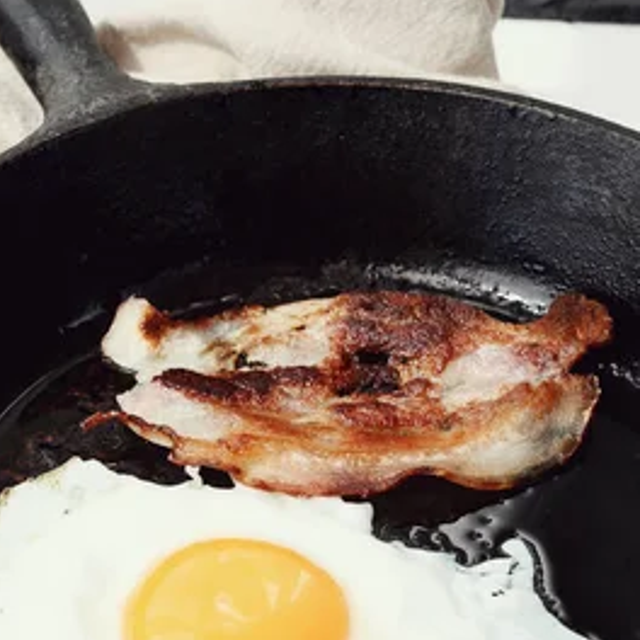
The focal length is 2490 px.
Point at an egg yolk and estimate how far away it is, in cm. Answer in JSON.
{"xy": [236, 621], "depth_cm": 46.2}
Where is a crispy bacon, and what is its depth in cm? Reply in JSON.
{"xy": [362, 389], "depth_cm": 53.2}
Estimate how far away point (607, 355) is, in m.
0.546
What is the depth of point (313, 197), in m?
0.576
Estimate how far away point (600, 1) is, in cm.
68.1
